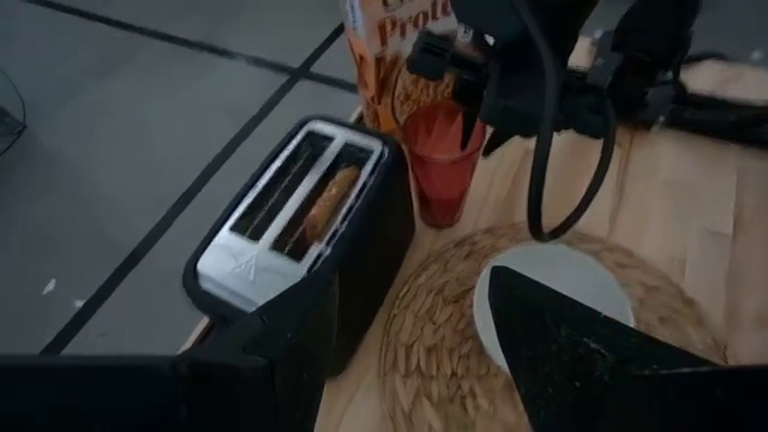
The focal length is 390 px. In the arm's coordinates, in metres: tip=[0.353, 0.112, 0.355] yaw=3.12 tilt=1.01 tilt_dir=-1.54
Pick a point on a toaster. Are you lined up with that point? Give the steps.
Toaster: pixel (313, 227)
Going straight down, the gripper lands: below the picture
Gap right in the picture ~ -0.089 m
Gap up in the picture ~ 0.150 m
Picture right, in the arm's axes = (cos(yaw), sin(yaw)) = (cos(3.12), sin(3.12)) = (-1.000, 0.022)
Picture up, in the arm's axes = (-sin(yaw), cos(yaw)) = (-0.022, -1.000)
Move = gap right * picture right + gap up * picture up = -0.089 * (-1.000, 0.022) + 0.150 * (-0.022, -1.000) = (0.086, -0.152) m
Target = tip + move = (0.353, 0.112) + (0.086, -0.152) = (0.439, -0.040) m
Length of the move = sqrt(0.086**2 + (-0.152)**2) = 0.175 m
Lined up (within 0.02 m)? 0.175 >= 0.02, so no
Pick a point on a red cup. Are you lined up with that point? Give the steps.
Red cup: pixel (444, 162)
Going straight down, the gripper lands: below the picture
Gap right in the picture ~ 0.034 m
Gap up in the picture ~ 0.244 m
Picture right, in the arm's axes = (cos(yaw), sin(yaw)) = (cos(3.12), sin(3.12)) = (-1.000, 0.022)
Picture up, in the arm's axes = (-sin(yaw), cos(yaw)) = (-0.022, -1.000)
Move = gap right * picture right + gap up * picture up = 0.034 * (-1.000, 0.022) + 0.244 * (-0.022, -1.000) = (-0.039, -0.243) m
Target = tip + move = (0.353, 0.112) + (-0.039, -0.243) = (0.314, -0.131) m
Length of the move = sqrt((-0.039)**2 + (-0.243)**2) = 0.246 m
Lined up (within 0.02 m)? 0.246 >= 0.02, so no
